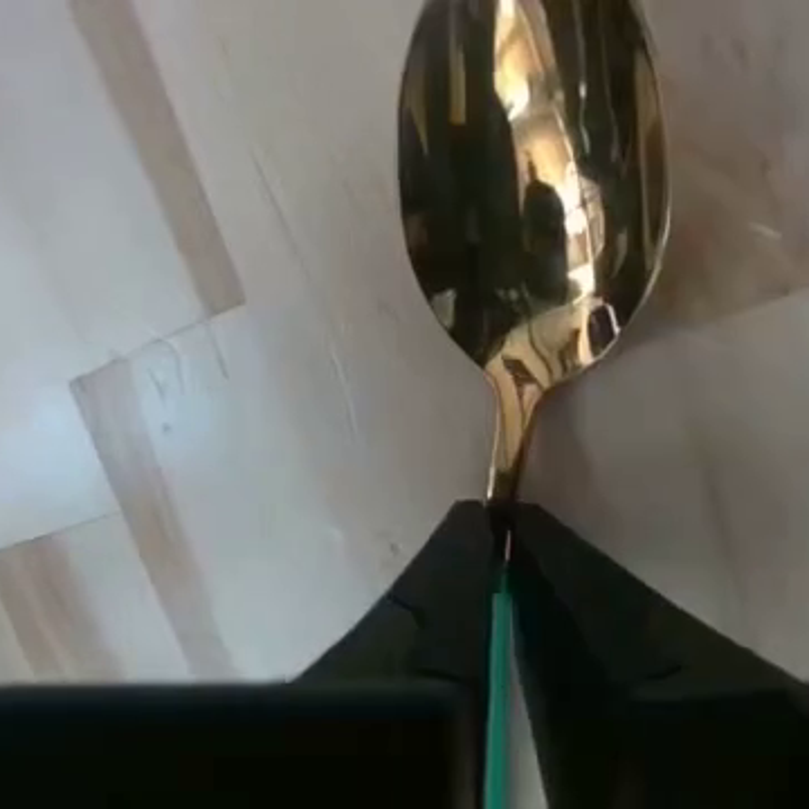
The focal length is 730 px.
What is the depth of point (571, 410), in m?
0.09
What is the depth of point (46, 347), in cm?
12.0
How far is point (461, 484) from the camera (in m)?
0.10
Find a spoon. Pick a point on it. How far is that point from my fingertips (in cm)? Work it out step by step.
Where the fingertips would meet: at (503, 529), depth ~ 10.9 cm
Spoon: at (531, 115), depth ~ 8.0 cm
Ahead = object depth - fingertip depth = 8.0 - 10.9 = -2.9 cm
Right of the fingertips ~ 0.0 cm
Down from the fingertips ~ -5.0 cm
Total distance = sqrt(ahead**2 + right**2 + down**2) = sqrt((-2.9)**2 + 0.0**2 + (-5.0)**2) = 5.8 cm
